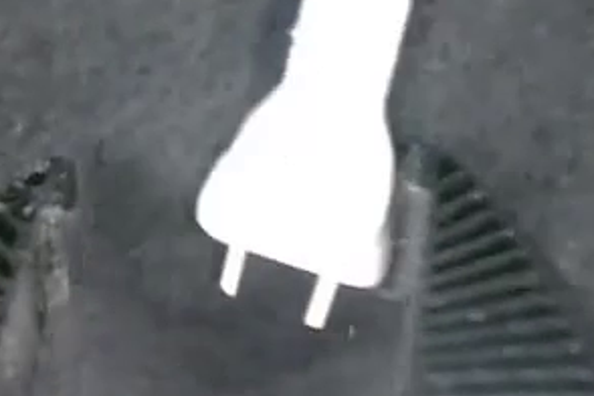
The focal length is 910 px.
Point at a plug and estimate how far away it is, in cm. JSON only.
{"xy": [293, 194], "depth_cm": 11.4}
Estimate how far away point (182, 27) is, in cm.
11.4
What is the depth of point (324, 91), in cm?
11.2
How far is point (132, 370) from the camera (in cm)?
14.3
